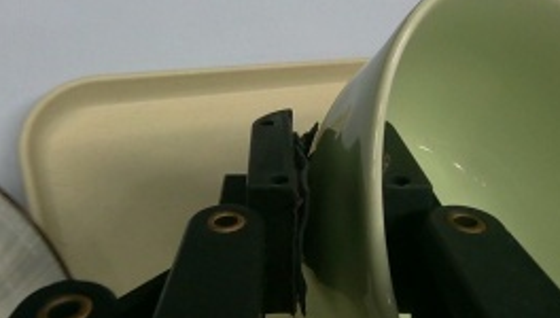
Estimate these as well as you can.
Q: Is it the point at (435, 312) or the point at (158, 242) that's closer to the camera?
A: the point at (435, 312)
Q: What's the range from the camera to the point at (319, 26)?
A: about 11.1 in
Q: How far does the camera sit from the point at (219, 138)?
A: about 8.0 in
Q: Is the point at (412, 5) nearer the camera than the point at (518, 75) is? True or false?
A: false
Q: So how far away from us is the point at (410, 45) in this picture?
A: about 5.6 in
